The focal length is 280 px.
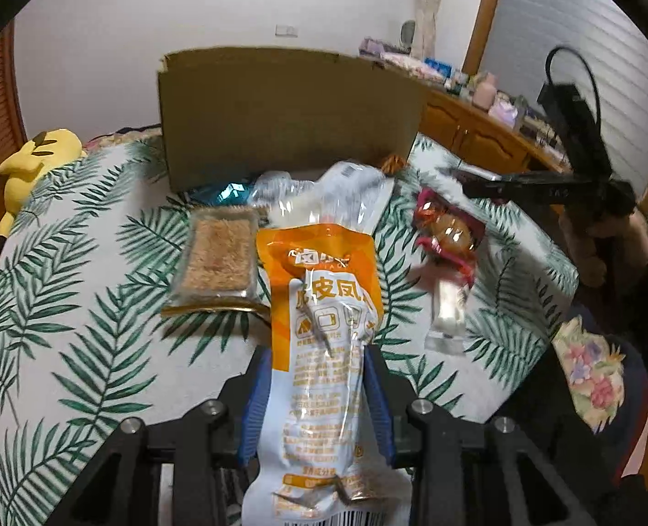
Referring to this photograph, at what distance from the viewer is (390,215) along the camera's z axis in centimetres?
27.3

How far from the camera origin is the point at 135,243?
0.631 ft

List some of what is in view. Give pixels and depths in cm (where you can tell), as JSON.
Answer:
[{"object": "open cardboard box", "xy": [286, 114], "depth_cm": 23.9}, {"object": "pink-wrapped snack", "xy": [449, 238], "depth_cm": 21.6}, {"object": "long orange-and-white snack packet", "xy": [318, 270], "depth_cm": 13.6}, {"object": "wooden cabinet", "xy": [483, 132], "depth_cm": 118.6}, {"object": "sesame bar", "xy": [219, 256], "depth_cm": 17.4}, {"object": "yellow plush toy", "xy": [34, 160]}]

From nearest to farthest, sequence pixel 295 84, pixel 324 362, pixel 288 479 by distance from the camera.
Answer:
pixel 288 479 < pixel 324 362 < pixel 295 84

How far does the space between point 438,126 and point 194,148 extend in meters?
1.61

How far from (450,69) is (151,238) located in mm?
2150

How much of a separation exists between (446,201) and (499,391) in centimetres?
18.4

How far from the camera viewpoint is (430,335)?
0.18 m

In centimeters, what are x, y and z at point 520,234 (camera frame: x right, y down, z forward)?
(26.7, -4.3, 31.5)

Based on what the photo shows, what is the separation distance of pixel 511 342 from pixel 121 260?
0.32m

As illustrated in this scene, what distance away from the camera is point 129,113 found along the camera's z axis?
1.35 meters

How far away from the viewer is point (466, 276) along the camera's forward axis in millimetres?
201

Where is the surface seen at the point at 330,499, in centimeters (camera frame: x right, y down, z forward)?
(0.3, 8.9, 7.8)

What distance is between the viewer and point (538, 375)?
17.1cm

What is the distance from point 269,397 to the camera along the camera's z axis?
0.349 feet

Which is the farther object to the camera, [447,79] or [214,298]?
[447,79]

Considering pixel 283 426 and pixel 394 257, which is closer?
pixel 283 426

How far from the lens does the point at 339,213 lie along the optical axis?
8.87 inches
